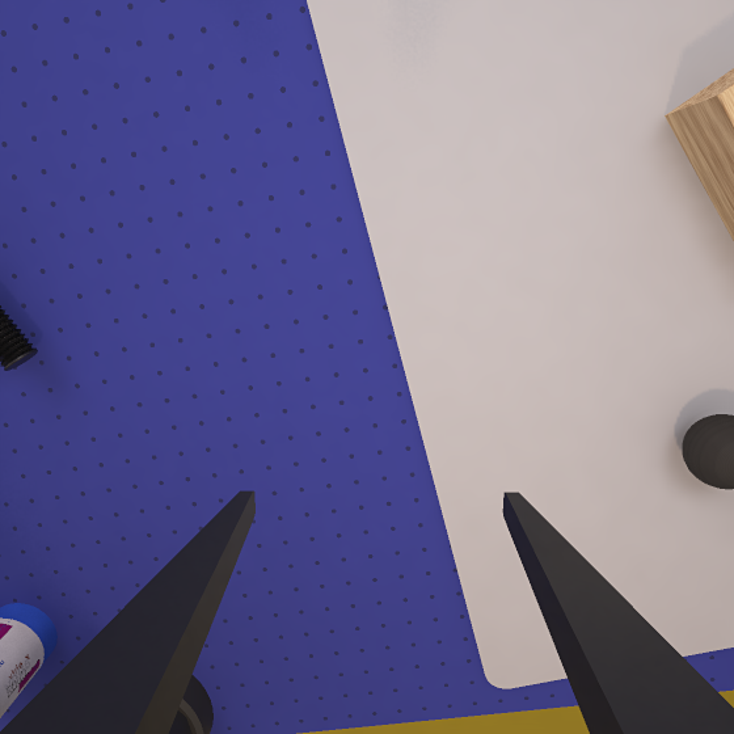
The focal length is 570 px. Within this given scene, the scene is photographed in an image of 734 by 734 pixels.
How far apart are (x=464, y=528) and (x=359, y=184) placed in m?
0.209

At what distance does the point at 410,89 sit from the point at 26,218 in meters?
0.218

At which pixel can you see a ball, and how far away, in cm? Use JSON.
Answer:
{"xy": [711, 450], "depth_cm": 29.2}

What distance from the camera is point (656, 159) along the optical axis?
0.950 feet

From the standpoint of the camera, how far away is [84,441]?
34.5 cm

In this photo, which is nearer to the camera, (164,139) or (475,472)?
(164,139)

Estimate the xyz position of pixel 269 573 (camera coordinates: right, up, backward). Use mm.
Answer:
(-62, -131, -362)

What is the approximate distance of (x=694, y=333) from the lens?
1.018 ft

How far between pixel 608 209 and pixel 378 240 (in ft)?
0.396

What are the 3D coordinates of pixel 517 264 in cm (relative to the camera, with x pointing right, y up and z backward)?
(8.0, 5.5, -30.5)

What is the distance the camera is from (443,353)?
319 millimetres

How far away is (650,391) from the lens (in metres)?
0.319

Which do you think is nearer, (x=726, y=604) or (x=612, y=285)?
(x=612, y=285)

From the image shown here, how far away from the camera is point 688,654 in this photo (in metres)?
0.361

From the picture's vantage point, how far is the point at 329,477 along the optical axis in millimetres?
344

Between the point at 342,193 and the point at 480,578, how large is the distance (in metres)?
0.244

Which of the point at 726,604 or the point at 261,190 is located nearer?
the point at 261,190

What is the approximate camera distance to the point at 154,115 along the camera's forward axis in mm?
297
